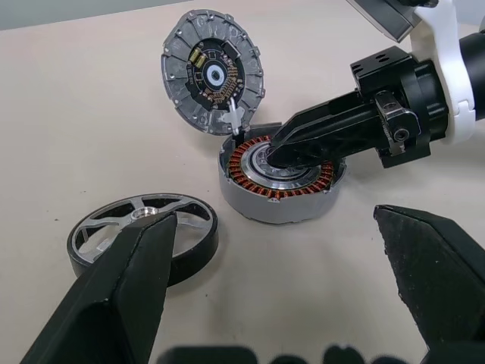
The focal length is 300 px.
the depth at the lid @ (x=213, y=73)?
[A] 0.667m
[B] 0.382m
[C] 0.219m
[C]
Compared with point (x=300, y=202), is point (x=234, y=45) closer to the camera?
[A] Yes
[B] No
[B]
Need depth of point (x=388, y=53) from the camera.
[A] 0.070m
[B] 0.109m
[C] 0.264m
[D] 0.170m
[D]
point (x=128, y=172) further from lens than point (x=310, y=311)
[A] Yes
[B] No
[A]
